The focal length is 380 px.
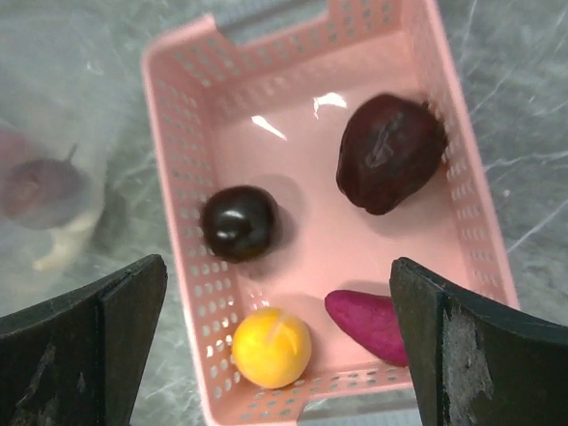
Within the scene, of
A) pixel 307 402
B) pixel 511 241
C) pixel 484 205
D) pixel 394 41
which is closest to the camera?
pixel 484 205

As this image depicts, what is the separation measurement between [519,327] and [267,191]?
245 millimetres

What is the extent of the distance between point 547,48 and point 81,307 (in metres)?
0.355

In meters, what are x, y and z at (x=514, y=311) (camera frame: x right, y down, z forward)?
(0.055, 0.024, 0.088)

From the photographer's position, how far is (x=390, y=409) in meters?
0.230

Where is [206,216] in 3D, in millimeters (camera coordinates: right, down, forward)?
(-61, 3, 298)

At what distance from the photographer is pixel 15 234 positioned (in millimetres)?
423

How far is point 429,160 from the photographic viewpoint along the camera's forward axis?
0.254 metres

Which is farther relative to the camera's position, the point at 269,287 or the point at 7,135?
the point at 7,135

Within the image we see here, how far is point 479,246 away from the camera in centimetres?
24.5

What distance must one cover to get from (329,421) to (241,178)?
0.211 m

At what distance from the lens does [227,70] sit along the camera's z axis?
329 mm

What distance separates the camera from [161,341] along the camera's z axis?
0.365 m

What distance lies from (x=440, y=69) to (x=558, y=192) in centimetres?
13.9

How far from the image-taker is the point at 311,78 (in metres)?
0.337

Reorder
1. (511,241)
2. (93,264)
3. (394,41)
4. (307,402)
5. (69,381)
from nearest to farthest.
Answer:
(69,381), (307,402), (511,241), (394,41), (93,264)

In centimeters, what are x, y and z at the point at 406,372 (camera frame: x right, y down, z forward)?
(8.9, 11.6, 27.2)

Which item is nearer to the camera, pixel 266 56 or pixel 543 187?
pixel 543 187

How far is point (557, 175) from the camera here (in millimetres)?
282

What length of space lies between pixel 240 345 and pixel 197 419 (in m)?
0.126

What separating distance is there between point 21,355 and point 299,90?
0.309 metres

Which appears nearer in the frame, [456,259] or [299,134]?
[456,259]

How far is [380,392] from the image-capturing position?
0.876 ft
